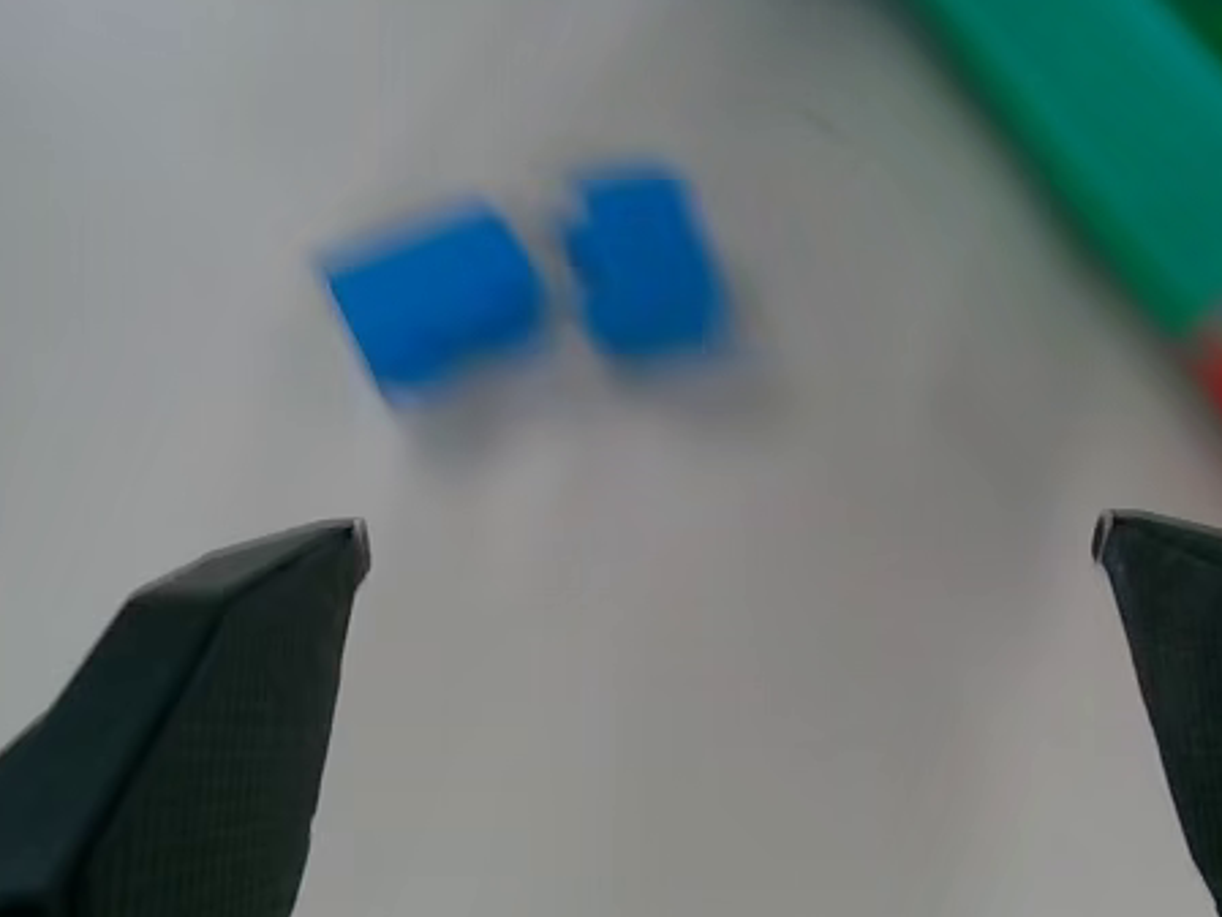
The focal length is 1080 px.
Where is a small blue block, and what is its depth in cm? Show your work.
Position in the image: (439, 295)
Opposite edges: (351, 333), (529, 258)
Size in pixels = √((529 - 351)² + (333 - 258)²) = 193 px
True size ≈ 3.4 cm
Depth = focal length · true size / size in pixels = 1080 · 3.4 / 193 = 19.0 cm
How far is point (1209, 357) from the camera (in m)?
0.175
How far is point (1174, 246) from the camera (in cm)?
17.8
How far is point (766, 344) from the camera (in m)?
0.208
